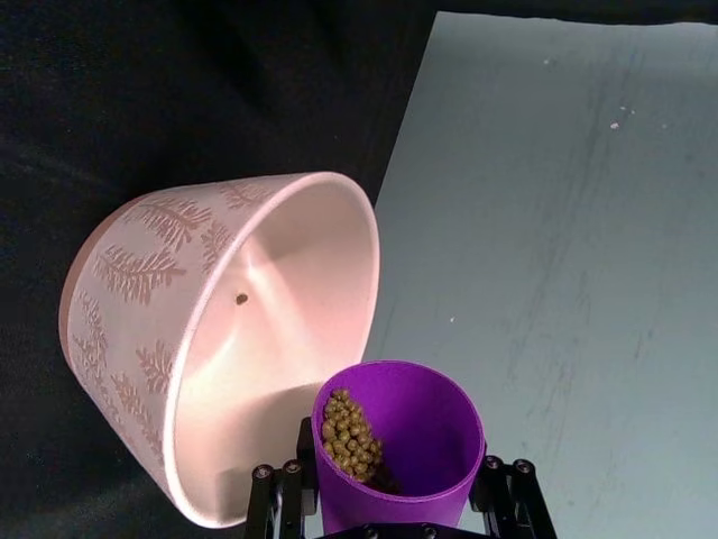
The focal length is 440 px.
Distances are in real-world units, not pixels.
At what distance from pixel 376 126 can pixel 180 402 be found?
24.9cm

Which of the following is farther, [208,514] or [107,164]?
[107,164]

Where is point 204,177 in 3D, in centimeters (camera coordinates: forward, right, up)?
(21.1, -7.3, 4.4)

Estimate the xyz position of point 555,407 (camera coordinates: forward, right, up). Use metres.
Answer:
(0.575, 0.259, -0.179)

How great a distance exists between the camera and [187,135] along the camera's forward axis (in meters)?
0.196

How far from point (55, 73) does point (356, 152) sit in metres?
0.215

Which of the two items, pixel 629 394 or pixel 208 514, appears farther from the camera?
pixel 629 394

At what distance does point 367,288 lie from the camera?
219mm

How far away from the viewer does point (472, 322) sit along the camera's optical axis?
2.067ft

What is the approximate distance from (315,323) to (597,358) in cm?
48.2

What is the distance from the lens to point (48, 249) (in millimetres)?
149

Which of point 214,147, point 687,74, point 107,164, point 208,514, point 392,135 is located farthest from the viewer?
point 687,74

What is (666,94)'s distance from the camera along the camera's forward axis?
23.44 inches

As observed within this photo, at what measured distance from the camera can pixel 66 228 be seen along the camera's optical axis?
15.3 cm

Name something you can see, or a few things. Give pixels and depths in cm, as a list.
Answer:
- tilted purple cup (411,431): 16.0 cm
- leaf-patterned bowl (146,291): 12.3 cm

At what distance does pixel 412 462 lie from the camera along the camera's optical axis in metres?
0.161

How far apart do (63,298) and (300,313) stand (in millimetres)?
107

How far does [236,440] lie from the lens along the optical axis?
0.193 meters
